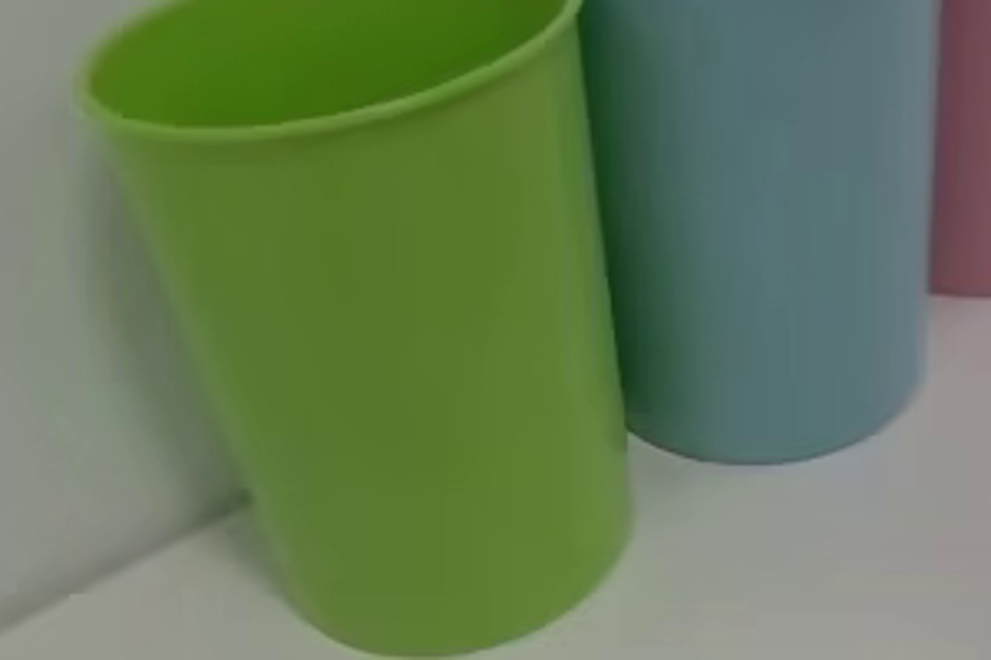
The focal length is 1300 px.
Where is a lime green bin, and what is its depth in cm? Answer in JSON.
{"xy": [381, 232], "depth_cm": 38.7}
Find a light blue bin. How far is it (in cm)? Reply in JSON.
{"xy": [764, 57], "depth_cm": 45.0}
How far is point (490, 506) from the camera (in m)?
0.461
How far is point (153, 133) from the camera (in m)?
0.375
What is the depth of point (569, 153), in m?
0.427
